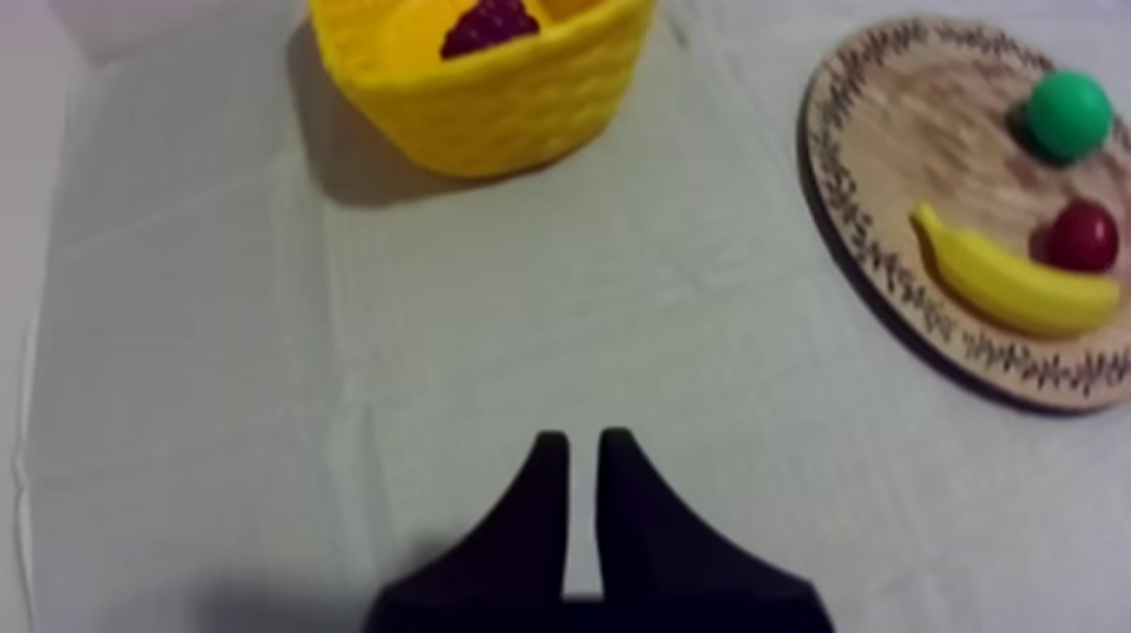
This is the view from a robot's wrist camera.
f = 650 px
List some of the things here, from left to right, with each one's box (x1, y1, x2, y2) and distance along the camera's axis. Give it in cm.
1. yellow basket: [310, 0, 655, 177]; 31.9 cm
2. round wooden plate: [803, 17, 1131, 409]; 38.8 cm
3. yellow toy banana: [912, 204, 1121, 337]; 29.2 cm
4. green ball: [1027, 71, 1112, 162]; 32.8 cm
5. red toy fruit: [1047, 199, 1119, 273]; 29.8 cm

